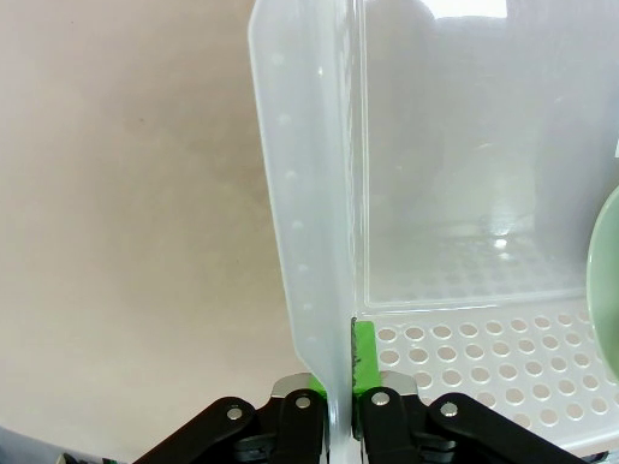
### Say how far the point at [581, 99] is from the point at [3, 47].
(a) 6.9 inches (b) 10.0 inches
(b) 10.0 inches

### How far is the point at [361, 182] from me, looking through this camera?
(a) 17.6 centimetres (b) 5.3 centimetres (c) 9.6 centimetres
(a) 17.6 centimetres

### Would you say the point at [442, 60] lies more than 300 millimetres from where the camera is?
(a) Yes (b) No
(b) No

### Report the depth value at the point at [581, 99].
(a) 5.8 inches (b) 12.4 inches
(a) 5.8 inches

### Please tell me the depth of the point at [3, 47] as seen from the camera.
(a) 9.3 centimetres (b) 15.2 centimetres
(b) 15.2 centimetres

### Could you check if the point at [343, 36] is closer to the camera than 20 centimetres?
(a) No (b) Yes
(b) Yes

